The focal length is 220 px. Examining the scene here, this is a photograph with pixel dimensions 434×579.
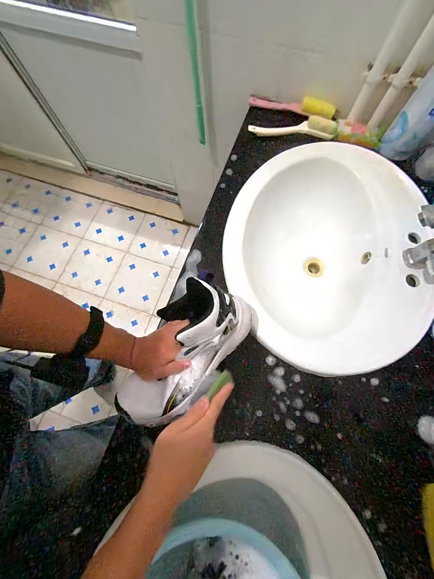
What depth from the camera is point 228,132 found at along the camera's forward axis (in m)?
0.996

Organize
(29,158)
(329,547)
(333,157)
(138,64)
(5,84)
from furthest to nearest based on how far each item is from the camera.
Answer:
1. (29,158)
2. (5,84)
3. (138,64)
4. (333,157)
5. (329,547)

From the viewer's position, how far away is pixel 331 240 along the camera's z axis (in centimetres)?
59.0

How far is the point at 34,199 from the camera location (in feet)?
4.824

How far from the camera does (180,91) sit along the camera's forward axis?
2.875ft

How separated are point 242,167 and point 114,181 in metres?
1.219

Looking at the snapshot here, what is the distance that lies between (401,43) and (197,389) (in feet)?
2.440

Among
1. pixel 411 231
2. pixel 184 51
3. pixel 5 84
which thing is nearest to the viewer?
pixel 411 231

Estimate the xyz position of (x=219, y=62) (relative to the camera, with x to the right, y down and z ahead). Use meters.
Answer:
(0.008, -0.686, 0.677)

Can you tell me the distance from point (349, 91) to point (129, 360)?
96.4cm

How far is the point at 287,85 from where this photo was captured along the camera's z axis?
0.728m

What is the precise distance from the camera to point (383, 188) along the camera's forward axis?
0.511 m

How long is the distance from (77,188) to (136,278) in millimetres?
785

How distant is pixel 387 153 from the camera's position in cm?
53.0

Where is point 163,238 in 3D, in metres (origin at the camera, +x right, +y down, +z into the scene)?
(-0.335, -0.313, 1.387)

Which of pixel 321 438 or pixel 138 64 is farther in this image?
pixel 138 64

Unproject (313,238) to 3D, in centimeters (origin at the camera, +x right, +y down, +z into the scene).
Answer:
(26.3, -13.9, 61.3)

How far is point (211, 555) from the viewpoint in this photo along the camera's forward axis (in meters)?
0.342

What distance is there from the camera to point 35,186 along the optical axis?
152.6 centimetres

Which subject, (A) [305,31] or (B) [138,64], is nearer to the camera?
(A) [305,31]

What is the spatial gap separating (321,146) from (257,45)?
35.2 cm

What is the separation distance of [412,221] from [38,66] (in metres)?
1.521

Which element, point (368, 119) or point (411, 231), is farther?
point (368, 119)
